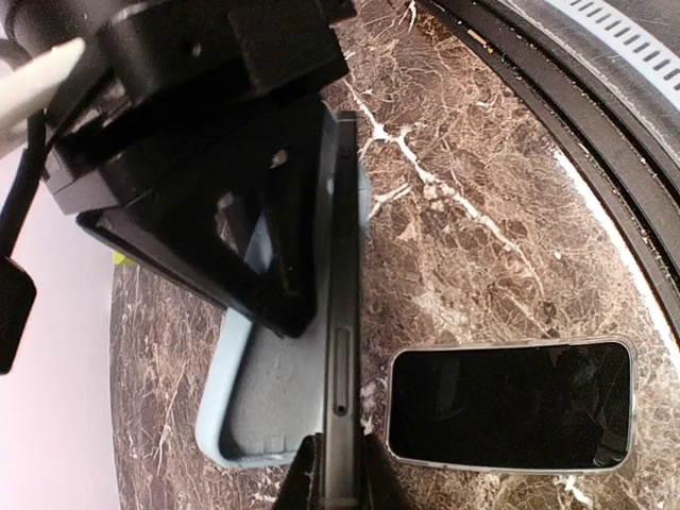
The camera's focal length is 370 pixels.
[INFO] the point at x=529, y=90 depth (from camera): 23 centimeters
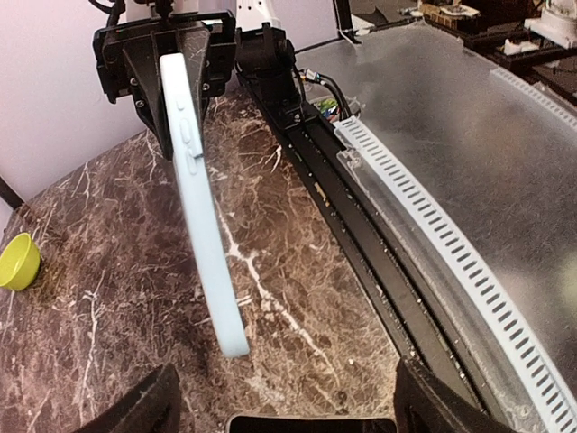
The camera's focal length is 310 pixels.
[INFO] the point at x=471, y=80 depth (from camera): 47 centimeters
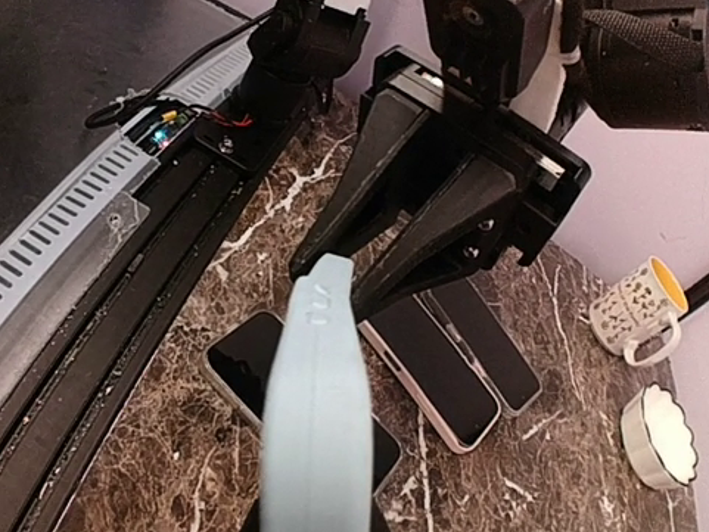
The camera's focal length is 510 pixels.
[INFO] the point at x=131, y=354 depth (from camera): 29 centimeters
